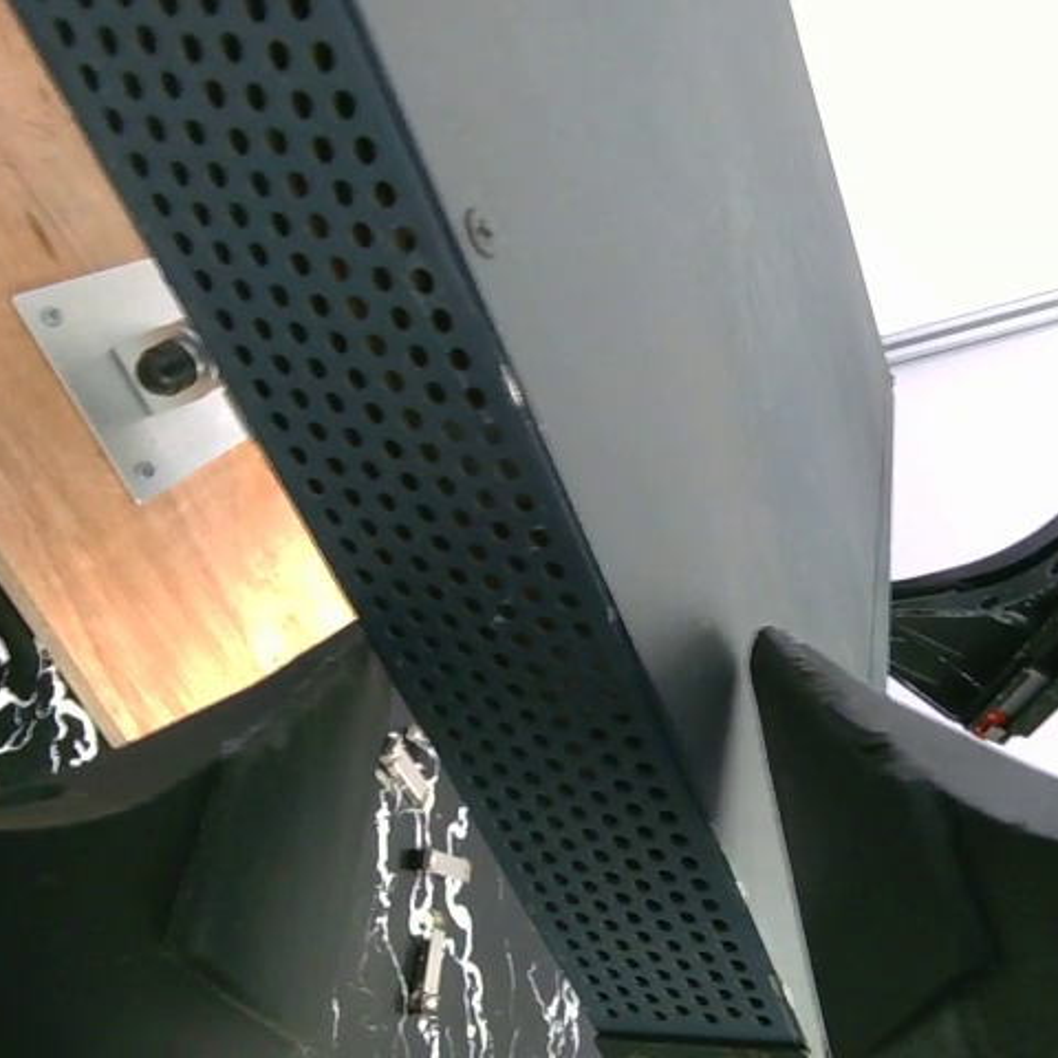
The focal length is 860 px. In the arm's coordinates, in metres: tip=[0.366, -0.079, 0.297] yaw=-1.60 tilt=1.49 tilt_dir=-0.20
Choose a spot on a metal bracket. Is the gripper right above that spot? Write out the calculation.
Metal bracket: at (93, 320)
Going straight down, the gripper lands at: (574, 648)
Offset right in the picture ~ 0.033 m (measured parallel to the ground, though from here the point appears left of the landing spot)
Offset up in the picture ~ 0.221 m
Picture right, in the arm's axes = (cos(yaw), sin(yaw)) = (cos(-1.60), sin(-1.60)) = (-0.029, -1.000)
Picture up, in the arm's axes = (-sin(yaw), cos(yaw)) = (1.000, -0.029)
Move = offset right * picture right + offset up * picture up = 0.033 * (-0.029, -1.000) + 0.221 * (1.000, -0.029) = (0.220, -0.039) m
Goal = tip + move = (0.366, -0.079) + (0.220, -0.039) = (0.586, -0.118) m
Length of the move = sqrt(0.220**2 + (-0.039)**2) = 0.223 m
Lined up (within 0.02 m)? 0.223 >= 0.02, so no
